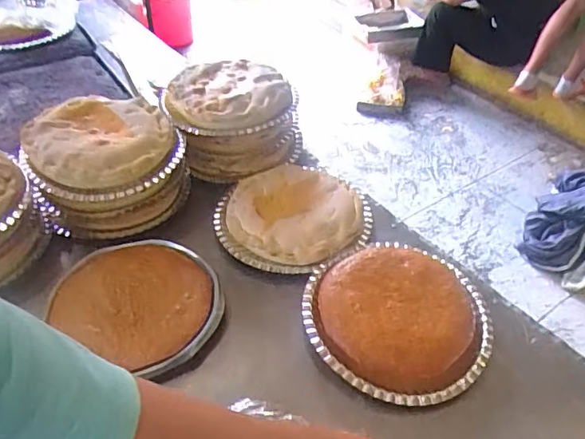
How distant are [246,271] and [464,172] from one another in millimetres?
1775

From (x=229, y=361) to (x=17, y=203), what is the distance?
0.330 m

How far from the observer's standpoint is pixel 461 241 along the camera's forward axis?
1929mm

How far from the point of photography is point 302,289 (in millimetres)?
646

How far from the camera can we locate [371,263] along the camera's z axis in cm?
65.0

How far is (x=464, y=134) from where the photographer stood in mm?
2354

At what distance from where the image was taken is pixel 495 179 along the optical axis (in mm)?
2165

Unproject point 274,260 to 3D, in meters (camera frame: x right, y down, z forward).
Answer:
(-0.023, 0.054, 0.677)

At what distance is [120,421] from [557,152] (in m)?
2.431

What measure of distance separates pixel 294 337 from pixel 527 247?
1.527 meters

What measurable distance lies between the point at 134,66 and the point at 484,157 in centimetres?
160.0

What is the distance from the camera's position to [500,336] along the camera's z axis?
60.3cm

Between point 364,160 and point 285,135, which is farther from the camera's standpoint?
point 364,160

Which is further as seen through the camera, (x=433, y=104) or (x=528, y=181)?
(x=433, y=104)

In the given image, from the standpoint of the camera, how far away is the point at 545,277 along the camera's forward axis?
1.794 m

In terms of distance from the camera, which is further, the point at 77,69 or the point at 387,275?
the point at 77,69

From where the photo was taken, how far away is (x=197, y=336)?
23.33 inches

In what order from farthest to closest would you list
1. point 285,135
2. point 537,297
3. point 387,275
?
point 537,297 → point 285,135 → point 387,275

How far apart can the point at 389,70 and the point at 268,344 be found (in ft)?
7.531

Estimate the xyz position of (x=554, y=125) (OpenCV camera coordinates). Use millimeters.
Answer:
(1206, -432, 2377)

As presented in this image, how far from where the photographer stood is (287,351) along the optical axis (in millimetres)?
591

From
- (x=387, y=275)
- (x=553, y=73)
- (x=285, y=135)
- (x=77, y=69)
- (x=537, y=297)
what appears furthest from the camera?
(x=553, y=73)

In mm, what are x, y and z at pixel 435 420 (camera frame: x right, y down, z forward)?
(148, 209, 536)
